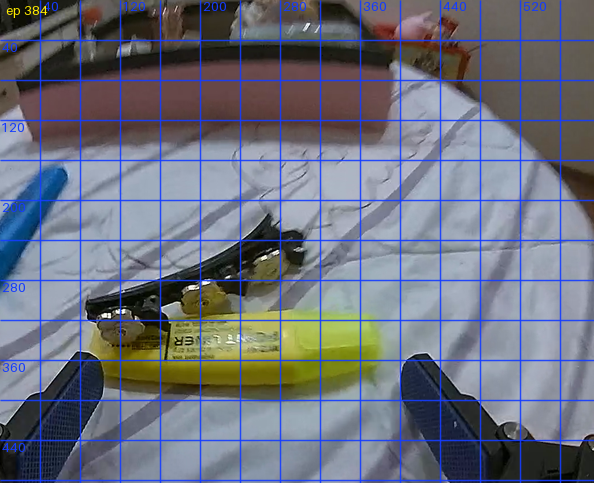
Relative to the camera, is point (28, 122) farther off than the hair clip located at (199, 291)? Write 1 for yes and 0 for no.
1
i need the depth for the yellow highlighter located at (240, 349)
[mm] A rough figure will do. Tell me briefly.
Somewhere near 107 mm.
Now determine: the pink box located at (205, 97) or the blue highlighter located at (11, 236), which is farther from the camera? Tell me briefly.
That's the pink box.
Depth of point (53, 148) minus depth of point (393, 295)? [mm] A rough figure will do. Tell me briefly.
Point (53, 148) sits 72 mm further back.
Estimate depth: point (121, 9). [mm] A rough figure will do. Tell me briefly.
Roughly 1043 mm from the viewpoint.
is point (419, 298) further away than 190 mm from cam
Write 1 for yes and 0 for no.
0
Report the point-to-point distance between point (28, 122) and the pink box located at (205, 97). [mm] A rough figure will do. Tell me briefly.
About 150 mm.
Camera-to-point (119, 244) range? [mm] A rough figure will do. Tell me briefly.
The camera is 150 mm from point (119, 244).
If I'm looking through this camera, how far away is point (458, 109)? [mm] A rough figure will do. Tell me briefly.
Its depth is about 266 mm.
